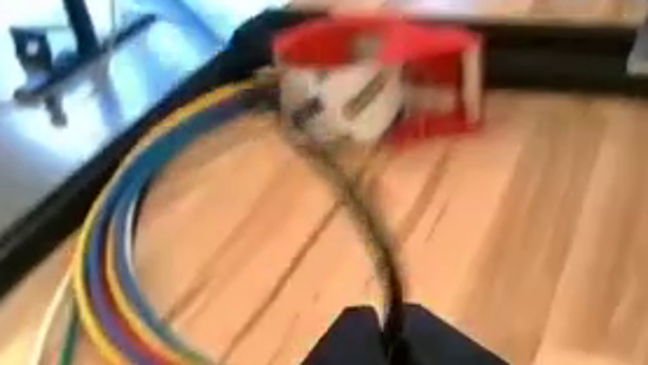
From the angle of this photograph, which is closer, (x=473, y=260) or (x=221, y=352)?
(x=221, y=352)

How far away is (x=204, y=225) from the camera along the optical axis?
1.414ft

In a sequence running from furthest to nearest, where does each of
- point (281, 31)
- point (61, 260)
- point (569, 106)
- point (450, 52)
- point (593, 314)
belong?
point (281, 31) → point (569, 106) → point (450, 52) → point (61, 260) → point (593, 314)

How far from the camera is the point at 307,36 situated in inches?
19.57

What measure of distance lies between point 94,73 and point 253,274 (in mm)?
2610

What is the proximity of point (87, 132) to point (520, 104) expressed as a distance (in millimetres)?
2115

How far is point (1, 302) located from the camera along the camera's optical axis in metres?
0.40

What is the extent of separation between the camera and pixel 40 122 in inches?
98.95

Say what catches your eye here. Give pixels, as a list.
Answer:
- multicoloured wires [115, 295]

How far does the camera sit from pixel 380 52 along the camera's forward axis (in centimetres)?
47.2

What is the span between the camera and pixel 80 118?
2507mm

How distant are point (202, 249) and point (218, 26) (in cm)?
273.9

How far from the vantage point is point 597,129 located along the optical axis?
46.1 cm

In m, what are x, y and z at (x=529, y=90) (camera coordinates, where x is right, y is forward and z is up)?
(0.136, 0.509, 0.061)

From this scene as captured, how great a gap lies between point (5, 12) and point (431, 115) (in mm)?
3516

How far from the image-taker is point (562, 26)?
1.786 ft

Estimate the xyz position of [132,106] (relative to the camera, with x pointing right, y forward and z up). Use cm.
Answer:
(-64.7, 253.3, 25.4)

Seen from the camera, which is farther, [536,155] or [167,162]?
[167,162]
